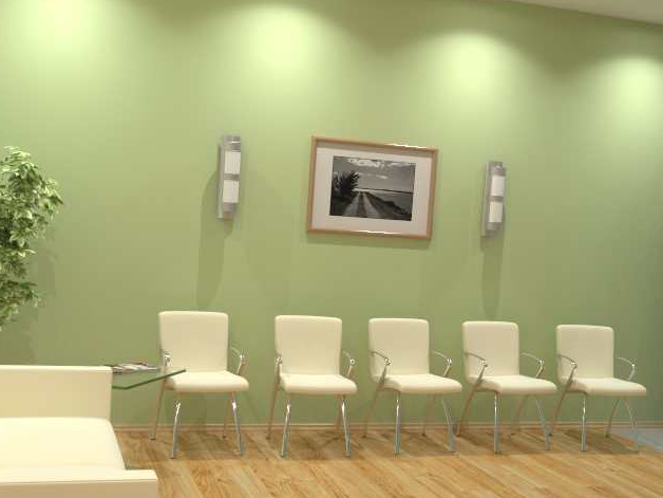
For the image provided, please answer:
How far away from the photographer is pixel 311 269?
6.91 metres

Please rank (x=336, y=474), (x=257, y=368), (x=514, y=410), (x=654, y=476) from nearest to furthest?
(x=336, y=474) → (x=654, y=476) → (x=257, y=368) → (x=514, y=410)

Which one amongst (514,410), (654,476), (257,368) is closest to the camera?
(654,476)

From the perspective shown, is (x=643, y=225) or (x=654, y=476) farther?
(x=643, y=225)

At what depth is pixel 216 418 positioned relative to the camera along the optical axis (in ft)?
22.2

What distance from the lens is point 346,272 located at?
6997 mm

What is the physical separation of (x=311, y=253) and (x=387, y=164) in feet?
2.90

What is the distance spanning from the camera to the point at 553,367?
7569 millimetres

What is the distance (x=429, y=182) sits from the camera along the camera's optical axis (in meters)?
7.15

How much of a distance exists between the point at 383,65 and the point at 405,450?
9.25ft

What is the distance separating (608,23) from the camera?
7539 millimetres

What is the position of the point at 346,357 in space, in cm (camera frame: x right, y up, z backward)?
(12, -82, -703)

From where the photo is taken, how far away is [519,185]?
7382 mm

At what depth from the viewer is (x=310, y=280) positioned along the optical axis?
22.7 feet

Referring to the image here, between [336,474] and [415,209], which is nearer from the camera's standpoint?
[336,474]

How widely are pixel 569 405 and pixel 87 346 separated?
12.7ft

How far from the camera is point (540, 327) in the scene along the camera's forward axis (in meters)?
7.51

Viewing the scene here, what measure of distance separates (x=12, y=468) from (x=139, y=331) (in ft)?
9.23

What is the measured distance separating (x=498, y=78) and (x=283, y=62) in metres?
1.71

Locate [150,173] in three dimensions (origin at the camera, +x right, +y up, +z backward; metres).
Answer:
(-1.25, 0.51, -6.54)

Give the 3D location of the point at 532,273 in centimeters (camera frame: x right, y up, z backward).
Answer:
(161, -20, -746)

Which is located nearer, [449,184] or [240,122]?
[240,122]

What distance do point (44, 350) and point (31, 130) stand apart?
147 cm
